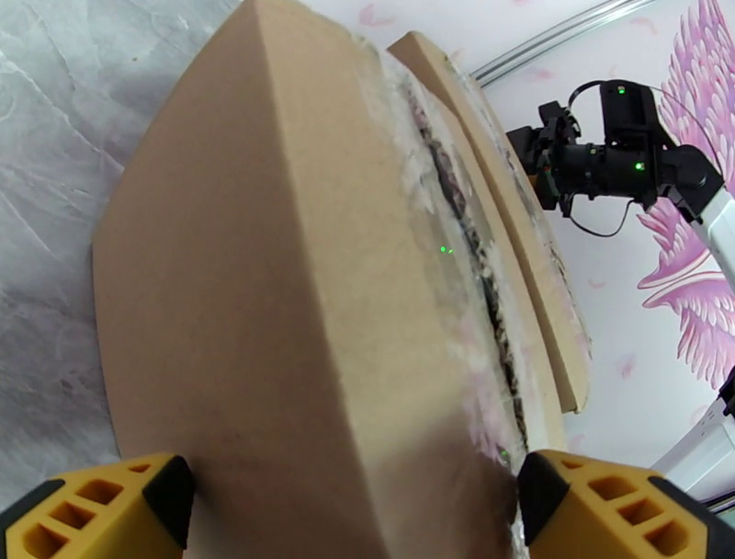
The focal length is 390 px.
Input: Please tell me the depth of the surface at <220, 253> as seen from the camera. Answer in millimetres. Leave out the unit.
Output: 87
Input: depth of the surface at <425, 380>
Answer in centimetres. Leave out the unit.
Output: 8
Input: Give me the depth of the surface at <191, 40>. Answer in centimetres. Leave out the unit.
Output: 28
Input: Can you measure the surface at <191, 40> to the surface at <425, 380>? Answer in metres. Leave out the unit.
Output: 0.37
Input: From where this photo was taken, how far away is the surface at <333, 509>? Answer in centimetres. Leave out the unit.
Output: 6
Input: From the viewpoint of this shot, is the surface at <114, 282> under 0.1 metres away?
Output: No.
